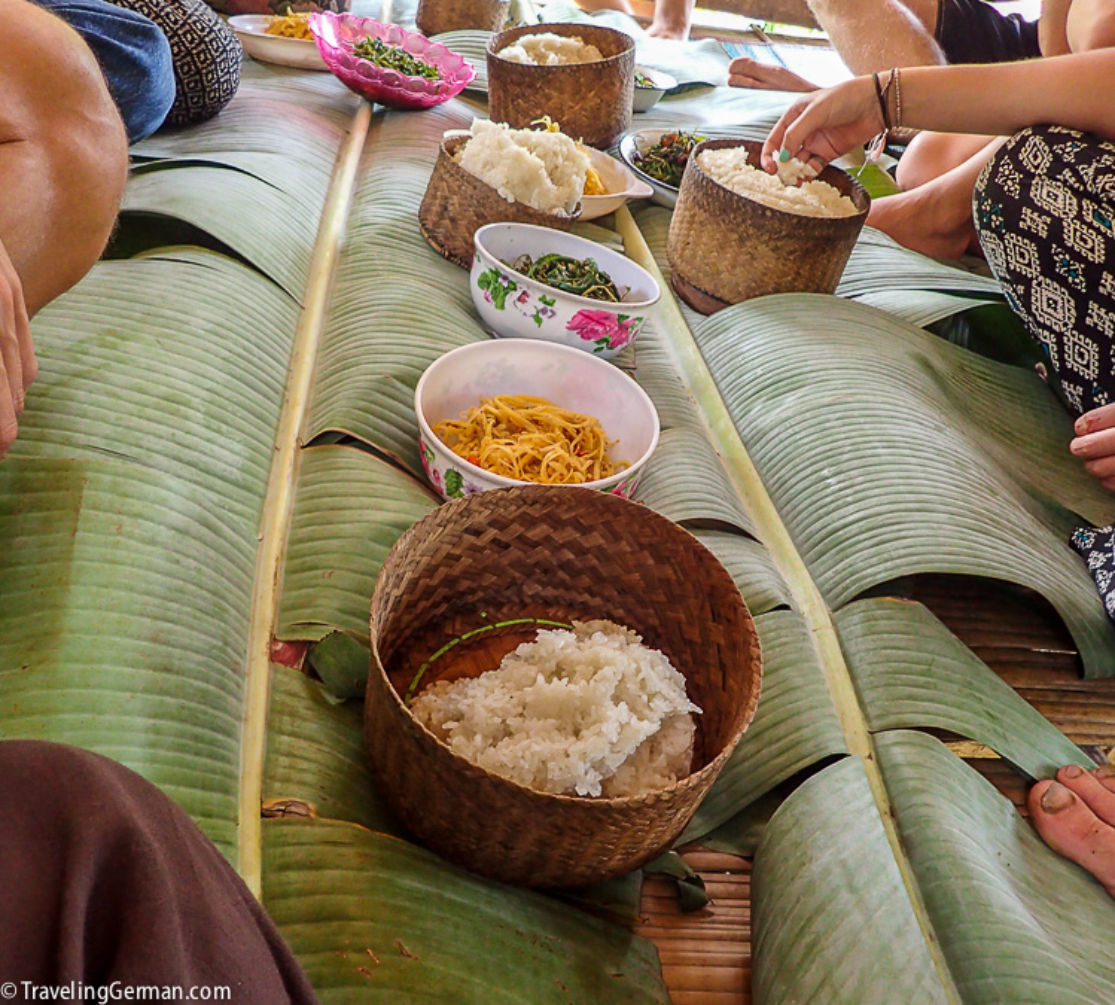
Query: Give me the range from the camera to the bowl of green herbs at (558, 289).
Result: 93.2 cm.
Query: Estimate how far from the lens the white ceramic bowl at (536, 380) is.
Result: 88.8 cm.
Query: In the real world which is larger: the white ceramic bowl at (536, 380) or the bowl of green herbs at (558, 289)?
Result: The white ceramic bowl.
